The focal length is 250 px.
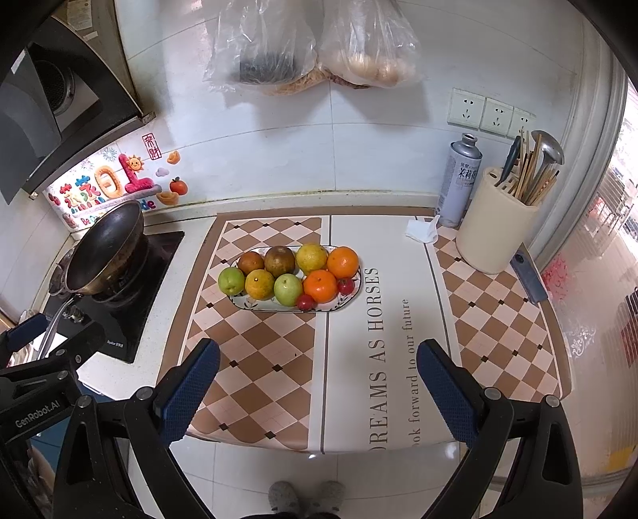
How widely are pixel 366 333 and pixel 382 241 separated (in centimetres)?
23.2

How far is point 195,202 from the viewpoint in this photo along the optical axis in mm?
656

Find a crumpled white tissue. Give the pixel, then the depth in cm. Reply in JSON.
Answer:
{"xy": [423, 232], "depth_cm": 55.2}

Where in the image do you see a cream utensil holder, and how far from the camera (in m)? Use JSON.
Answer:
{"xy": [493, 228], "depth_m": 0.395}

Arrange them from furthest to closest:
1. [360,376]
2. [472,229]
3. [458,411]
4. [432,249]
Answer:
[432,249] → [472,229] → [360,376] → [458,411]

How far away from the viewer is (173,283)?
536 mm

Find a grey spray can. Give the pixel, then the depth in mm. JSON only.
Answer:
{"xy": [459, 182], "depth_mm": 466}

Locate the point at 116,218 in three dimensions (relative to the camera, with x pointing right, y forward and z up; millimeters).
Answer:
(-596, 543, 155)

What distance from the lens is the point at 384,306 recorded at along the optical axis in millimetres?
456

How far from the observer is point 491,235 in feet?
1.33

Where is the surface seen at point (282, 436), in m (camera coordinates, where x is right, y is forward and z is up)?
(-0.054, 0.327, -0.264)

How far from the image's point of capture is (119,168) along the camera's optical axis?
1.720 feet

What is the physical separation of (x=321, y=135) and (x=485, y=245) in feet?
1.41

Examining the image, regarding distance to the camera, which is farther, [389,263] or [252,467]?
[252,467]

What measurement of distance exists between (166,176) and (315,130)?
43.7cm

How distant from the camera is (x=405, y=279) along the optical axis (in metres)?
0.49

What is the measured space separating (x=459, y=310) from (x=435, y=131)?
39.9 centimetres

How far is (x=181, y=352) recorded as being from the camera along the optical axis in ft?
1.39

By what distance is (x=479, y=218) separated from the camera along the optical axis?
42.2 cm

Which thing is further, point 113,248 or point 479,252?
point 113,248
